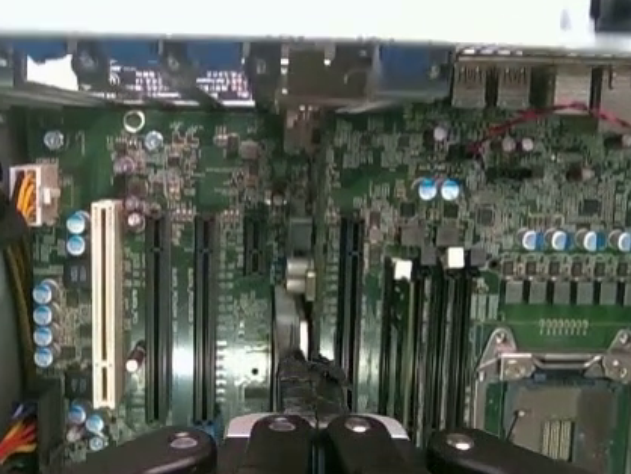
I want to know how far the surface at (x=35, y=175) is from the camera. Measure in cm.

~22.1cm

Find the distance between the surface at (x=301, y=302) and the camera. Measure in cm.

~25.4cm

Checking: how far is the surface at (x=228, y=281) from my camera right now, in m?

~0.255m

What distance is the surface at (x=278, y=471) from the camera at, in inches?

~3.7in

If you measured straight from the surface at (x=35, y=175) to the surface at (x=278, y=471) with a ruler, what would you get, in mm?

~173mm

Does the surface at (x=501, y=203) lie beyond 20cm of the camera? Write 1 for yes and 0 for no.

1

